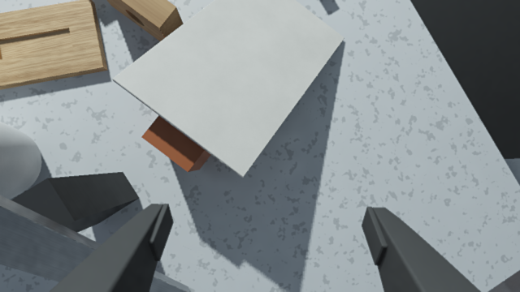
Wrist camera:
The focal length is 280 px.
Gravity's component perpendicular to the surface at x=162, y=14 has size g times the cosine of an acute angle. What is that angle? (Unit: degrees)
0°.

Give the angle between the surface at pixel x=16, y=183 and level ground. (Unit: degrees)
83°.

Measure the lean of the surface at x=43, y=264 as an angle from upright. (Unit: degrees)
42°.

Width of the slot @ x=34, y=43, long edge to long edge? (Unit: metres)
0.025 m.

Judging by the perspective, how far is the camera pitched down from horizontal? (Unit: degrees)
85°.

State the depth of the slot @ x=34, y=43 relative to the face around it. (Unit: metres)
0.004 m.

